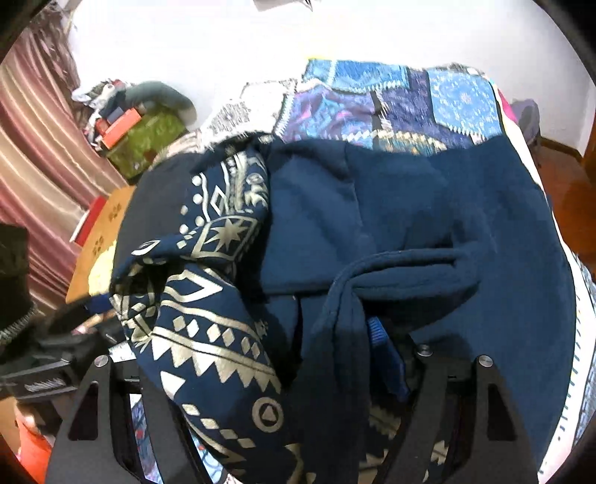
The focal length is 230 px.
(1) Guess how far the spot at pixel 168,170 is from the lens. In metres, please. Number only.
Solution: 0.354
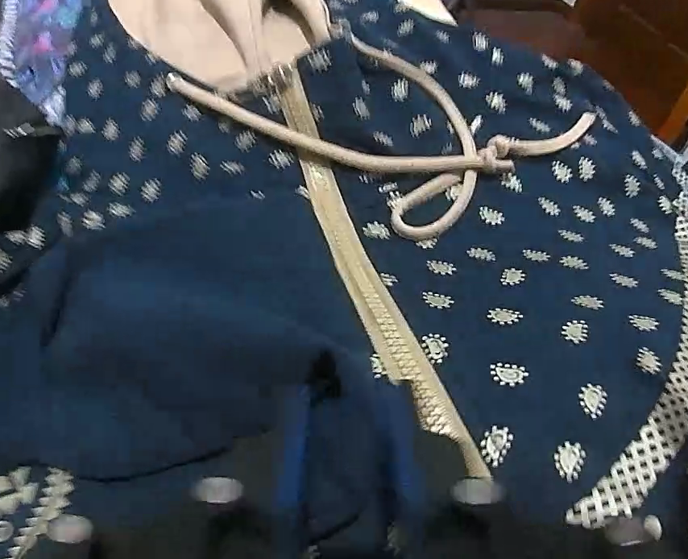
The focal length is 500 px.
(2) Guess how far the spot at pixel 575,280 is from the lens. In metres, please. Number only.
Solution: 0.186
